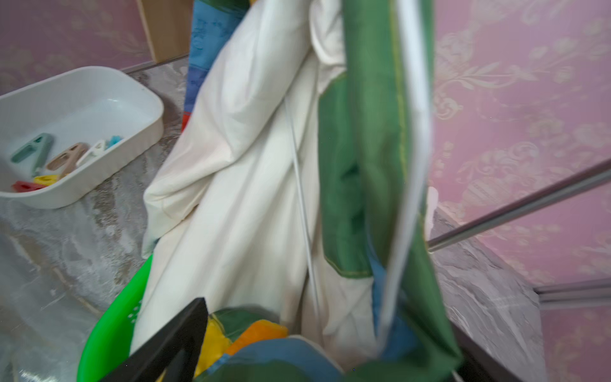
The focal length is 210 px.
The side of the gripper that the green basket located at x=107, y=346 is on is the left.
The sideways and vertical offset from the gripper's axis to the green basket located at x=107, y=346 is 7.7in to the left and 5.3in down.
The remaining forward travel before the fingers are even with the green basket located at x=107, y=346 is 2.3in.
